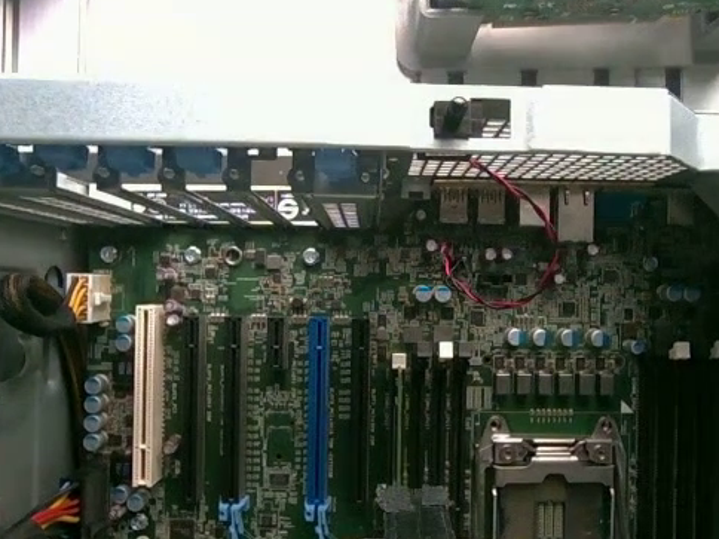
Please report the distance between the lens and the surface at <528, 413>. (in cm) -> That's 28.9 centimetres.
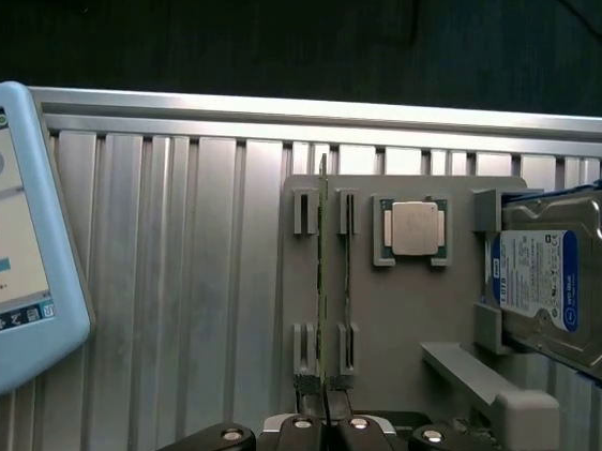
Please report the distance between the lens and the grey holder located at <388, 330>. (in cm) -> That's 35.0 centimetres.
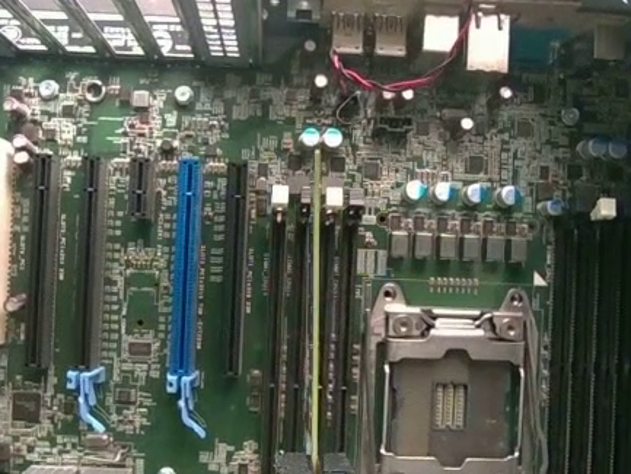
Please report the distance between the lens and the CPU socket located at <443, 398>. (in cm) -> That's 25.0 centimetres.
